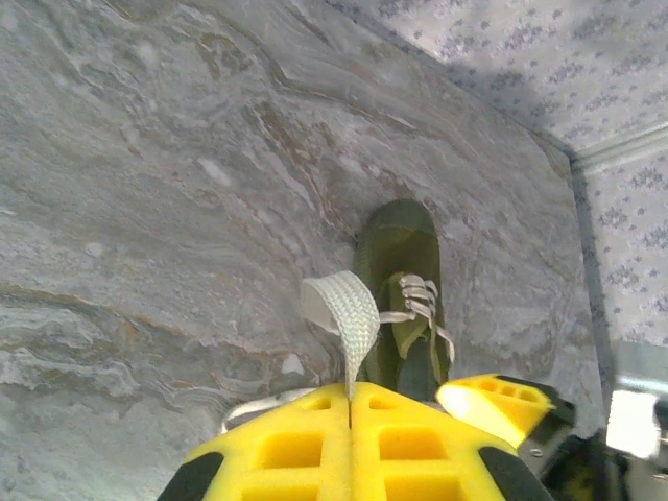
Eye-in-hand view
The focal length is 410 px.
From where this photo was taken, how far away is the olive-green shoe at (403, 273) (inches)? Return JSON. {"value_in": 15.4}
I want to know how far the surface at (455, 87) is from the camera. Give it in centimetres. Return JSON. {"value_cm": 60.6}
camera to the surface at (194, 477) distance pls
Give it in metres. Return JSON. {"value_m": 0.058}
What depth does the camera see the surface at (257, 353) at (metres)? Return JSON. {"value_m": 0.340}
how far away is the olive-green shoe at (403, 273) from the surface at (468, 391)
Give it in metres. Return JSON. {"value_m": 0.151}
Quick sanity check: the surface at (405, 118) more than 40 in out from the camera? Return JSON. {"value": false}
